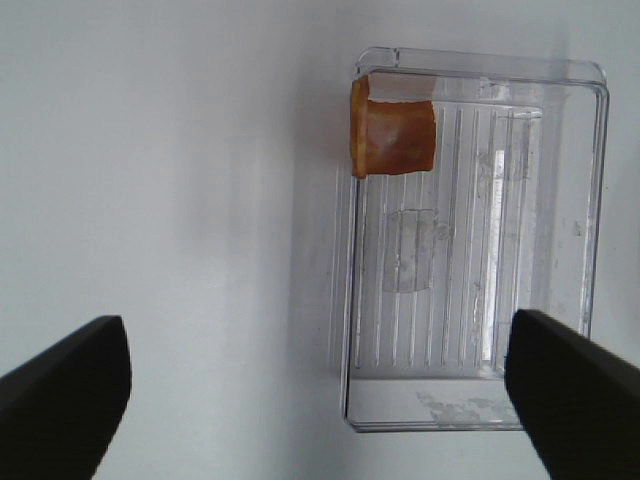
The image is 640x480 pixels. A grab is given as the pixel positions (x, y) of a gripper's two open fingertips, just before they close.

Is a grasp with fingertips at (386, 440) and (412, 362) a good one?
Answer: Yes

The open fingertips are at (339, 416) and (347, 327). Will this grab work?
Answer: No

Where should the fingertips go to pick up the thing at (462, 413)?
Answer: [[391, 357], [445, 441]]

